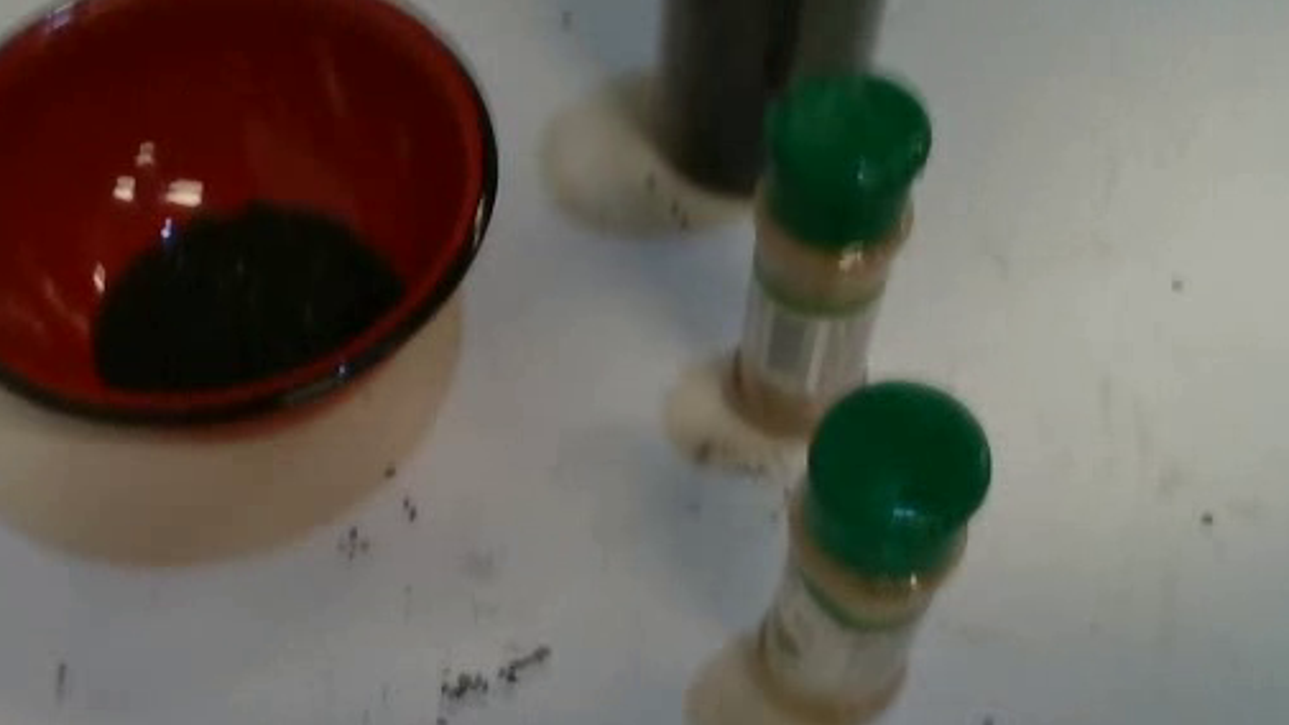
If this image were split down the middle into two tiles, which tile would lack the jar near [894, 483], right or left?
Left.
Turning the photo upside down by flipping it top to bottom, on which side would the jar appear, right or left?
Right.
